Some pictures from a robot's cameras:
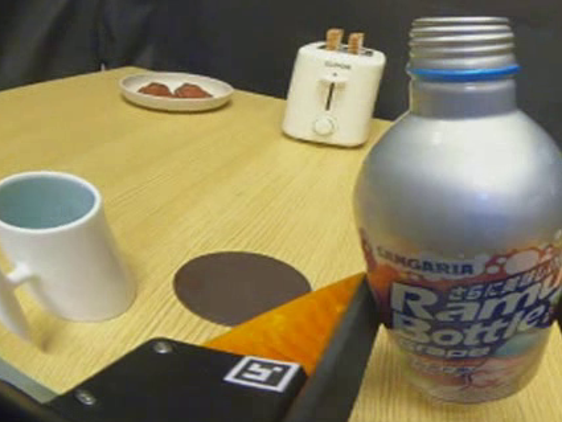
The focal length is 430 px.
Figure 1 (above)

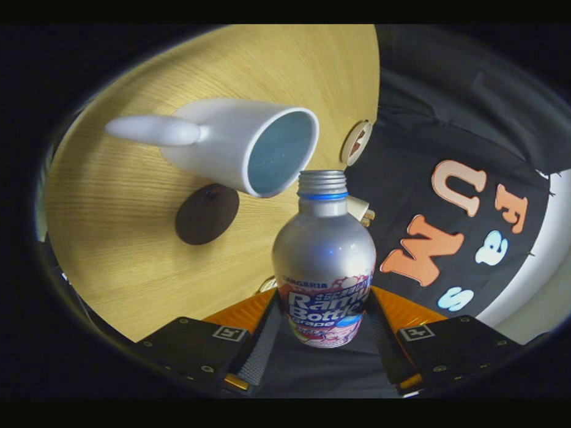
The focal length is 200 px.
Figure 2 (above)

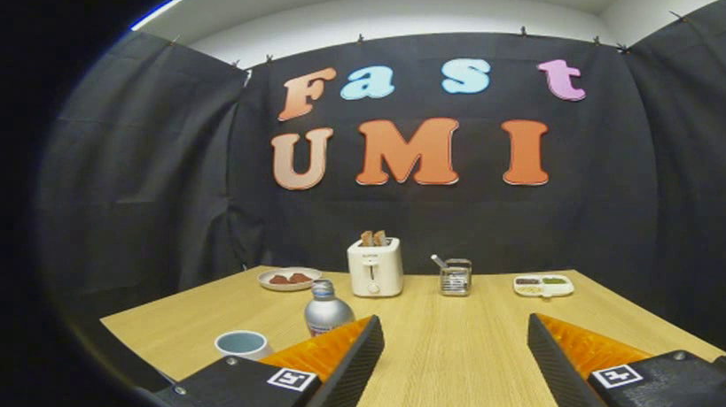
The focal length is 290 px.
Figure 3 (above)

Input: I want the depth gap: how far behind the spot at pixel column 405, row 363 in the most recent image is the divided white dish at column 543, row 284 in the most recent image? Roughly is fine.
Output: 223 millimetres
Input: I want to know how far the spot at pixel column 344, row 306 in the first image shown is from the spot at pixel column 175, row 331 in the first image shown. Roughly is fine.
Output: 180 millimetres
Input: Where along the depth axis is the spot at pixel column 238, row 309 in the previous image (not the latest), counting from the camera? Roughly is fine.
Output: 111 millimetres
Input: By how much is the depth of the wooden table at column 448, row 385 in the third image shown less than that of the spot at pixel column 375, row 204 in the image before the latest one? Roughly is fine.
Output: 410 millimetres
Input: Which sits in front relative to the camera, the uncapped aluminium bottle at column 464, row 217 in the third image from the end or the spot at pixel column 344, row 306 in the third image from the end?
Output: The uncapped aluminium bottle at column 464, row 217 in the third image from the end
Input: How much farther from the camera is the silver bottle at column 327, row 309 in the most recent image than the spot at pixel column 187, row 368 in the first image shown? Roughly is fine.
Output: 317 millimetres
